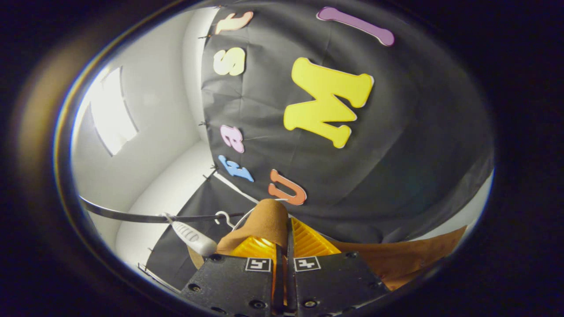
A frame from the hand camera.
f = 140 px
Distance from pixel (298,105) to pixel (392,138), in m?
0.386 m
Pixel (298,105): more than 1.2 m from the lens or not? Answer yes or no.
No
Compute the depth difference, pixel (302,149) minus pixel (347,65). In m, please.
0.332 m, approximately.
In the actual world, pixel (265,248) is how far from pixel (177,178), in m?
Best guess: 2.285 m.
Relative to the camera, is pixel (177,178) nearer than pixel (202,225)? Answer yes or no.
No
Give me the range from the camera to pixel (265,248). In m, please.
Approximately 0.089 m.
